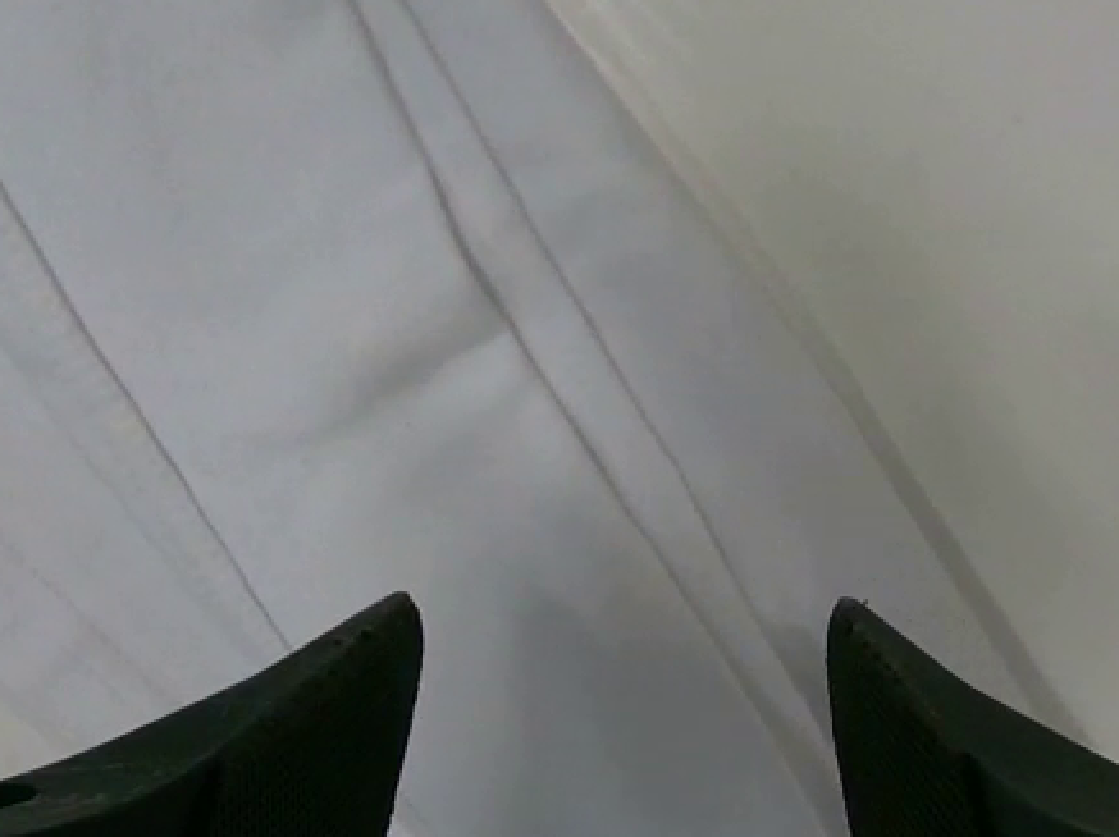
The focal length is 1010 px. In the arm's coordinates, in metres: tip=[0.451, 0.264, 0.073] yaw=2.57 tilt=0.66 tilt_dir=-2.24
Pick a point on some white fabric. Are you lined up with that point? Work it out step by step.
White fabric: at (265, 293)
Going straight down, the gripper lands at: (613, 532)
Error right in the image ≈ -0.064 m
Error up in the image ≈ 0.047 m
Image right, in the arm's axes = (cos(yaw), sin(yaw)) = (cos(2.57), sin(2.57)) = (-0.841, 0.541)
Image up, in the arm's axes = (-sin(yaw), cos(yaw)) = (-0.541, -0.841)
Move = error right × image right + error up × image up = -0.064 × (-0.841, 0.541) + 0.047 × (-0.541, -0.841) = (0.028, -0.074) m
Goal = tip + move = (0.451, 0.264) + (0.028, -0.074) = (0.479, 0.190) m
Distance to move = √(0.028² + (-0.074)²) = 0.079 m
Lined up (within 0.02 m)? 0.079 ≥ 0.02, so no
